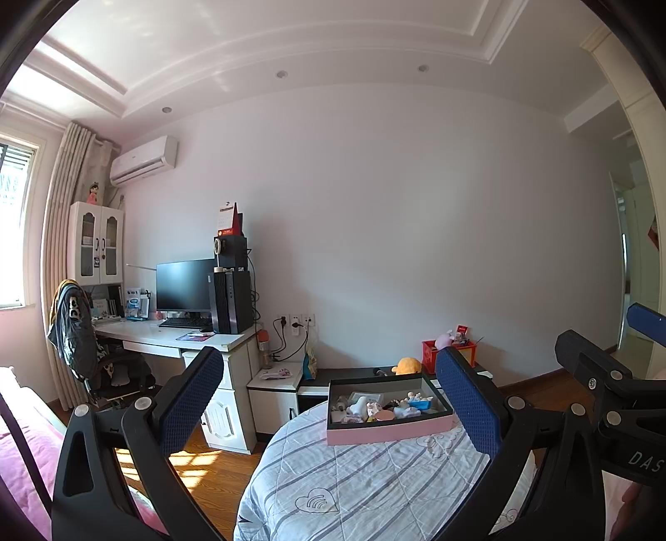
Query: What's the camera's distance to the point at (319, 185) (m)? Roughly is fine.
Result: 1.7
Query: From where the camera stands, is the point at (202, 81) or the point at (143, 214) closer?
Result: point at (202, 81)
Query: How far back from the lens is the point at (376, 223) (m)? Roughly is fine.
Result: 1.7
Query: Depth reading at the point at (287, 152) (m)? Roughly is fine.
Result: 1.7
Query: When you look at this photo, can you tell me which of the two, the point at (246, 455) or the point at (373, 133), is positioned farther away from the camera that took it?
Result: point at (373, 133)
